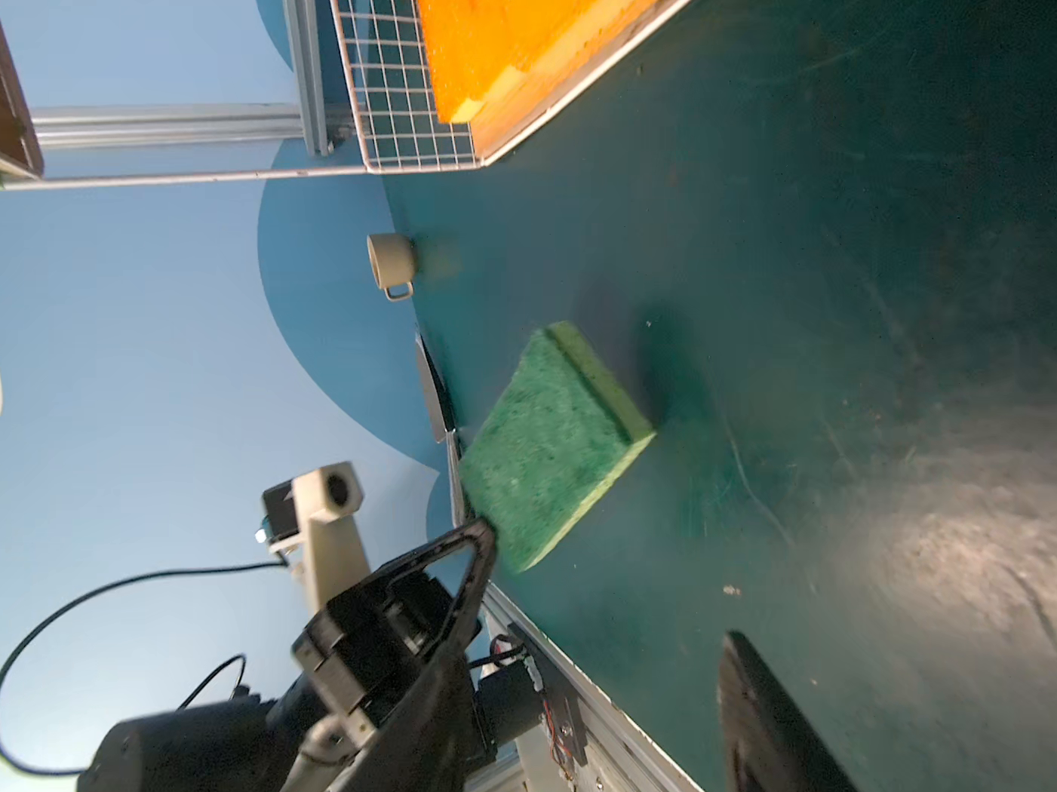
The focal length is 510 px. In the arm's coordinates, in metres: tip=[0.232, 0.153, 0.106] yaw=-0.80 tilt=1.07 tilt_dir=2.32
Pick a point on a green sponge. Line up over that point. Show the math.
Green sponge: pixel (566, 431)
Going straight down, the gripper lands at: (909, 504)
Offset right in the image ≈ -0.135 m
Offset up in the image ≈ -0.037 m, ignoring height (the point only appears above the landing spot because of the viewpoint)
Image right, in the arm's axes = (cos(yaw), sin(yaw)) = (cos(-0.80), sin(-0.80)) = (0.697, -0.717)
Image up, in the arm's axes = (-sin(yaw), cos(yaw)) = (0.717, 0.697)
Move = offset right × image right + offset up × image up = -0.135 × (0.697, -0.717) + (-0.037) × (0.717, 0.697) = (-0.121, 0.071) m
New position = tip + move = (0.232, 0.153) + (-0.121, 0.071) = (0.111, 0.224) m
Length of the move = √((-0.121)² + 0.071²) = 0.140 m
Lined up already (within 0.02 m)? 0.140 ≥ 0.02, so no
